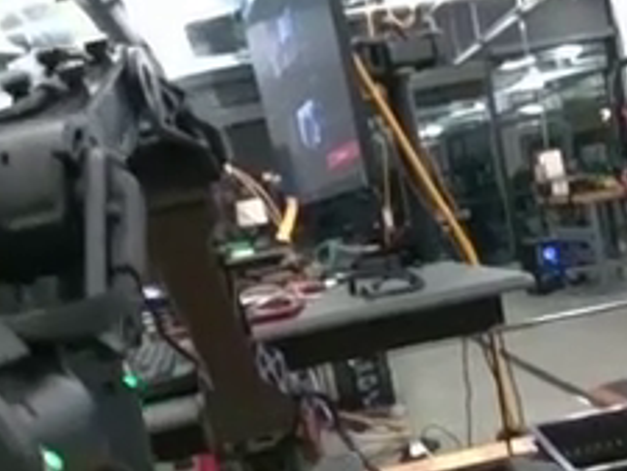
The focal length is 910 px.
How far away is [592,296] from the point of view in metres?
4.712

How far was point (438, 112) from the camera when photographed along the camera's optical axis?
4.919m

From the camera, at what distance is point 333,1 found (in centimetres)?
110.6

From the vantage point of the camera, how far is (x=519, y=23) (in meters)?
4.952

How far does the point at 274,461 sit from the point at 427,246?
0.824 metres

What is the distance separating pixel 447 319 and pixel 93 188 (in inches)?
33.78

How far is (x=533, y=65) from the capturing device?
4953 millimetres

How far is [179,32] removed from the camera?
13.565 feet

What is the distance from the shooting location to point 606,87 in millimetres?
4922

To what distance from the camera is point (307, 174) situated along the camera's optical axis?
4.331 ft

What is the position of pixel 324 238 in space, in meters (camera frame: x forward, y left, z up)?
(1.585, -0.022, -0.008)

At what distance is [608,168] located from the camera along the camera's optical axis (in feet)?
16.123

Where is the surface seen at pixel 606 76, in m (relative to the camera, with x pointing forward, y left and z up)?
(4.912, -1.586, 0.849)

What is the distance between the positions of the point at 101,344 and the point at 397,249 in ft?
4.073

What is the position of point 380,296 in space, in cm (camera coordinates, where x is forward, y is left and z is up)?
(118.6, -8.9, -8.2)
